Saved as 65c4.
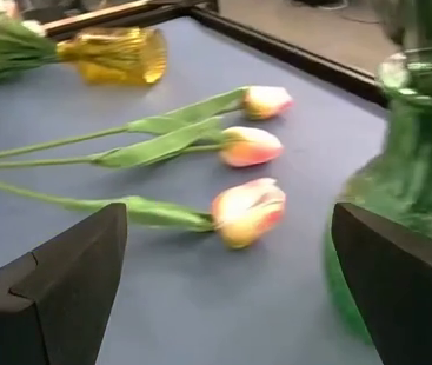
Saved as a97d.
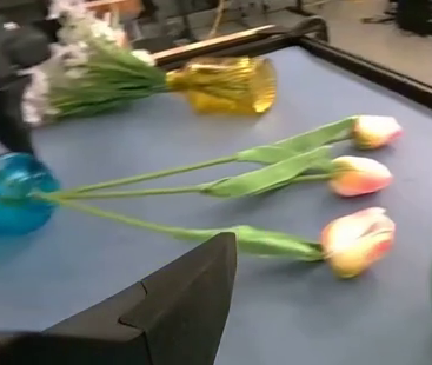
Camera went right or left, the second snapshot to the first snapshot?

right

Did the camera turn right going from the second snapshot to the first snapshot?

yes

